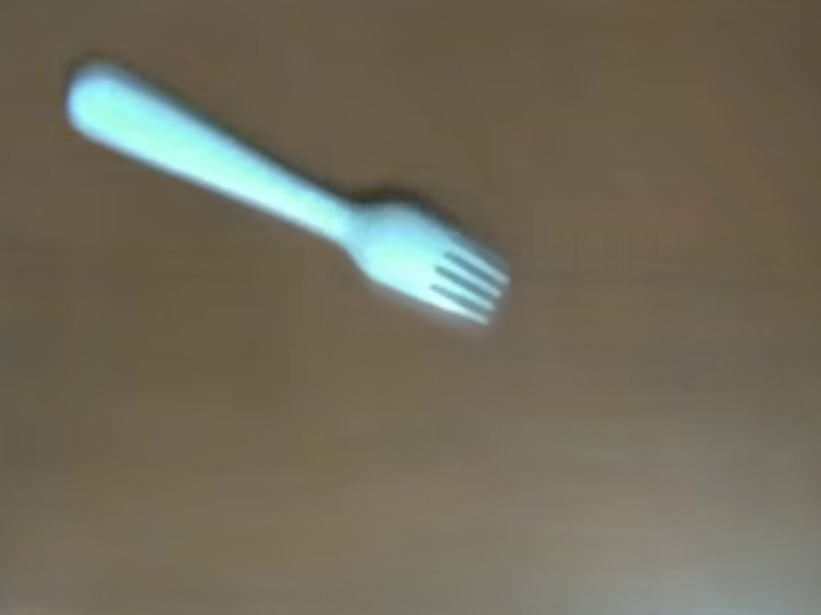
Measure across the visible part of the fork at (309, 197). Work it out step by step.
Physical span ≈ 16.5 cm
Edge pixels: (70, 78), (503, 294)
Span in the image = sqrt((503 - 70)^2 + (294 - 78)^2) = 484 px
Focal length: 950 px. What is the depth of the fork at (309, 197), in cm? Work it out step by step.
Depth = focal length * physical span / span in the image = 950 * 16.5 / 484 = 32.4 cm
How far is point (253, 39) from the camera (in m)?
0.32
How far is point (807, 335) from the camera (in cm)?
33.2
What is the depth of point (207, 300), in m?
0.33
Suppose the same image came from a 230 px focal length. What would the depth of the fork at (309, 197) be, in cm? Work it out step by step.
Depth = focal length * physical span / span in the image = 230 * 16.5 / 484 = 7.8 cm
